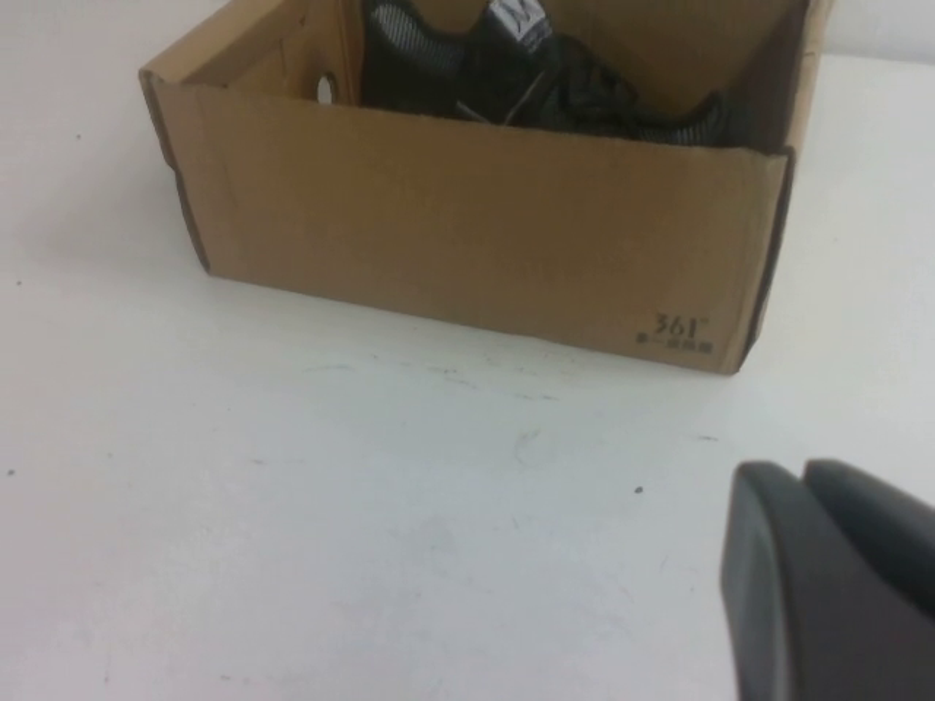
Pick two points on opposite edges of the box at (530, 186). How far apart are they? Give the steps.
Physical span ≈ 32.4 cm
Endpoints: (178, 186), (791, 186)
Span in pixels = 791 - 178 = 613 px
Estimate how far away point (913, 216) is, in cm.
55.7
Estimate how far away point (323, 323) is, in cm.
50.0
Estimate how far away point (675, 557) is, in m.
0.375
